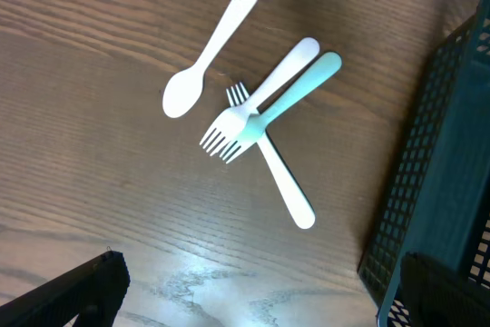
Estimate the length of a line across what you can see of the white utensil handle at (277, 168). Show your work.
Actual size ≈ 10.5 cm
Edge pixels: (261, 137), (309, 226)
Apparent size = √((309 − 261)² + (226 − 137)²) = 101 px
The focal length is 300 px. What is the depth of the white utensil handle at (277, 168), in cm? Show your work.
Distance from the camera = focal length × actual size ÷ apparent size = 300 × 10.5 ÷ 101 = 31.2 cm
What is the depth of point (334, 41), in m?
0.31
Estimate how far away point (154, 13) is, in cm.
29.6
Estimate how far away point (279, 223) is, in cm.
30.5
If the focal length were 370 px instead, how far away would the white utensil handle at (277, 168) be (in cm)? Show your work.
Distance from the camera = focal length × actual size ÷ apparent size = 370 × 10.5 ÷ 101 = 38.5 cm
